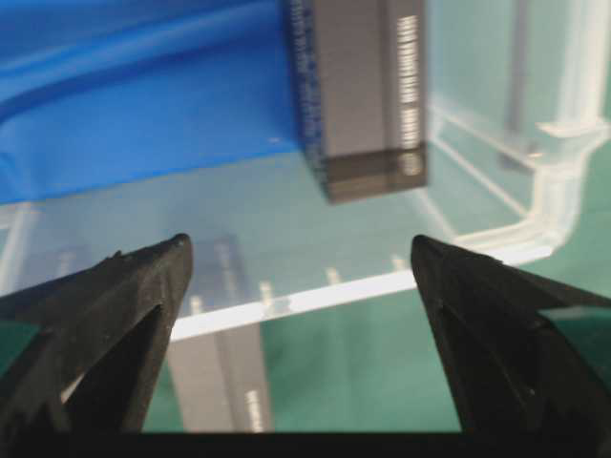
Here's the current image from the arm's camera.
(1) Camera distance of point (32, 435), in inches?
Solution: Approximately 3.6 inches.
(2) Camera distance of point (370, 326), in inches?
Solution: Approximately 19.2 inches.
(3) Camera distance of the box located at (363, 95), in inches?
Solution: Approximately 11.0 inches.
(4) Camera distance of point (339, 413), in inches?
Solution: Approximately 20.6 inches.
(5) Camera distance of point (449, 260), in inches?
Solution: Approximately 5.4 inches.
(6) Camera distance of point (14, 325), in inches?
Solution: Approximately 4.0 inches.
